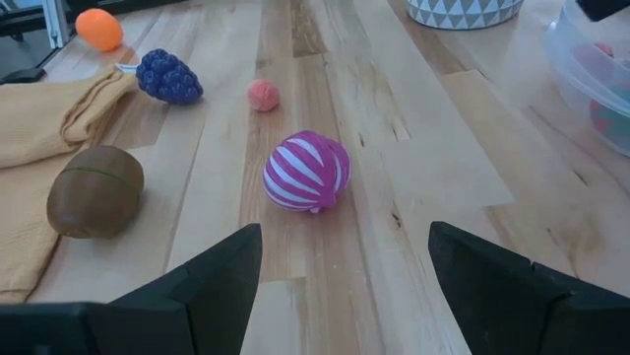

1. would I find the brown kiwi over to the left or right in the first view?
Left.
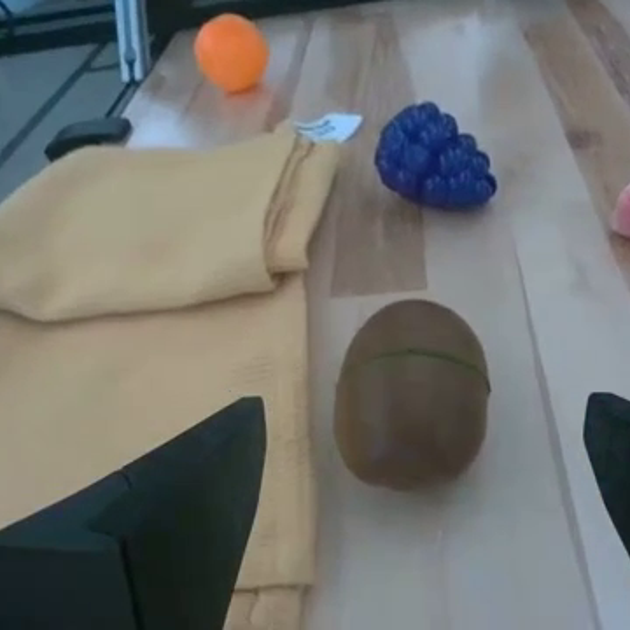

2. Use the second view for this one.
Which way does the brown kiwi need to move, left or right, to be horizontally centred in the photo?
Left.
